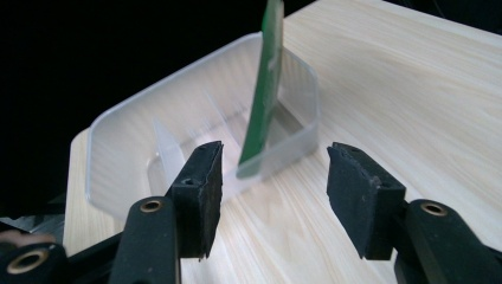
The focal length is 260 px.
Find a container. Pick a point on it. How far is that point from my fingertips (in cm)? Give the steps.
Where the fingertips would meet: pixel (271, 157), depth ≈ 11.2 cm
Container: pixel (188, 111), depth ≈ 34.6 cm
Ahead = object depth - fingertip depth = 34.6 - 11.2 = 23.4 cm
Right of the fingertips ≈ -9.2 cm
Down from the fingertips ≈ -4.7 cm
Total distance = √(ahead² + right² + down²) = √(23.4² + (-9.2)² + (-4.7)²) = 25.6 cm
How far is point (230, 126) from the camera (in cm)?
36.3
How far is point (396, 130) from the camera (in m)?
0.280
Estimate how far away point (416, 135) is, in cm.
27.0
